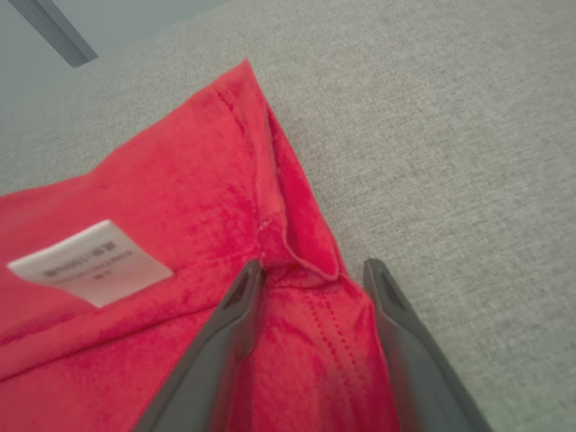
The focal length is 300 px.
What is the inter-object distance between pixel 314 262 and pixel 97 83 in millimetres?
202

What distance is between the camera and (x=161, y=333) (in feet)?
0.327

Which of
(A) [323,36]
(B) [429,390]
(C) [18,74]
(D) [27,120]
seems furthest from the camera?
(C) [18,74]

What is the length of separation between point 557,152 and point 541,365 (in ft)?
0.251

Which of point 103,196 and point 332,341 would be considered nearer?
point 332,341

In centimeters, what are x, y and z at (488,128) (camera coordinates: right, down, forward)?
(7.8, -3.5, 11.2)

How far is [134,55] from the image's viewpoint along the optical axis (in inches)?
8.55

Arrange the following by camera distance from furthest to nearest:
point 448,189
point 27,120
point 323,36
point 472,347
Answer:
1. point 27,120
2. point 323,36
3. point 448,189
4. point 472,347

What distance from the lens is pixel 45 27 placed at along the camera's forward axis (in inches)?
18.98

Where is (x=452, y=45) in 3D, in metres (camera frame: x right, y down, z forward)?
(0.079, -0.083, 0.142)

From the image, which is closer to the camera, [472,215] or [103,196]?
[472,215]

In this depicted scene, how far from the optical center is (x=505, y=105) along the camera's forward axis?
0.116 m

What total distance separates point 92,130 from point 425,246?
0.601 feet

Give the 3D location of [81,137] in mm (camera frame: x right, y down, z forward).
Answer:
(-115, -43, 174)

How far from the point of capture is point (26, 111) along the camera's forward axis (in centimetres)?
21.5

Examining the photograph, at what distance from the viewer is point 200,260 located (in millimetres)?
109

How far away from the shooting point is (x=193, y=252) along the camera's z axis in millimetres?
111

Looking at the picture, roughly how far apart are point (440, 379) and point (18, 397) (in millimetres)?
134

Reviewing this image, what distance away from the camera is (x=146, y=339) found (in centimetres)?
10.0

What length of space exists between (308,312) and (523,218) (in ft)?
0.255

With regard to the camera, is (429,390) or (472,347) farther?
(472,347)

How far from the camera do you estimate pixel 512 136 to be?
10.8cm

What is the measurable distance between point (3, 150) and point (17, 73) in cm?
47.1
